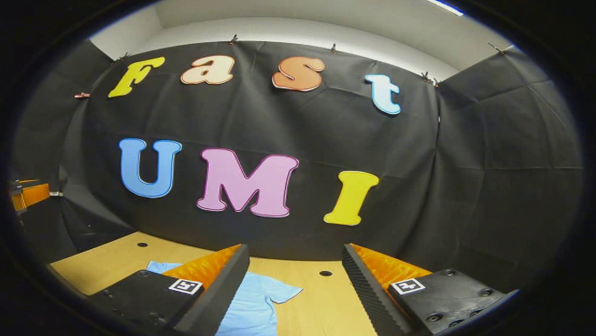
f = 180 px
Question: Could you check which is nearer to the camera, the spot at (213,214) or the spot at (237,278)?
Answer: the spot at (237,278)

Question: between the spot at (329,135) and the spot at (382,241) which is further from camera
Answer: the spot at (382,241)

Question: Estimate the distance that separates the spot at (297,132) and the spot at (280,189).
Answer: about 25.1 centimeters

